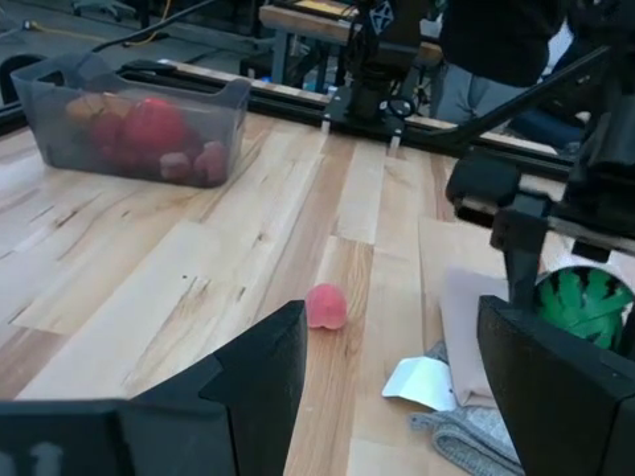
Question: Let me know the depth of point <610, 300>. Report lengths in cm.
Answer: 21.9

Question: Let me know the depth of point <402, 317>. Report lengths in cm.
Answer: 32.6

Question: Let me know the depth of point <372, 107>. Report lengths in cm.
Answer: 63.8

